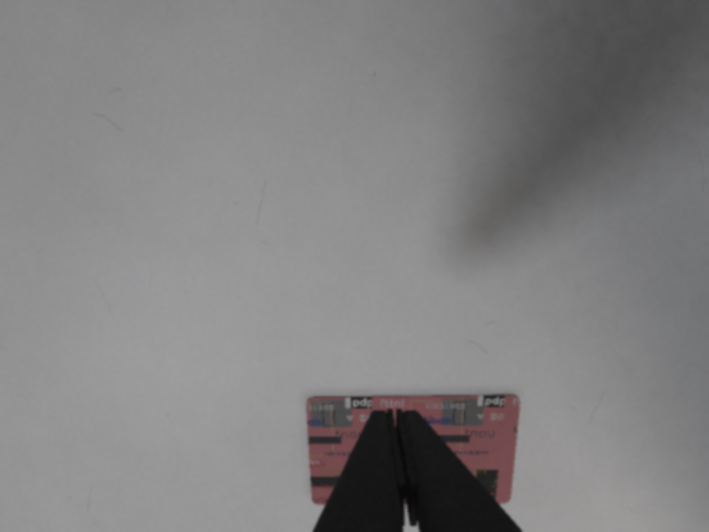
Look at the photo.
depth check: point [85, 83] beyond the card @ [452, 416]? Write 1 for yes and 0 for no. 0
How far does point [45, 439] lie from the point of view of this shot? Approximately 0.202 metres.
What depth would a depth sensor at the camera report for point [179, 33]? Around 0.153 metres.
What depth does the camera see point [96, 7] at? Estimated at 0.151 metres.
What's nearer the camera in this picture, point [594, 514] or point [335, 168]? Point [335, 168] is nearer the lens.
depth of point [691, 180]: The camera is 0.166 metres from point [691, 180].
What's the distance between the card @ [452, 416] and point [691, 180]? Around 0.122 metres.
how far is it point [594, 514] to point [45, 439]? Estimated: 0.238 metres.
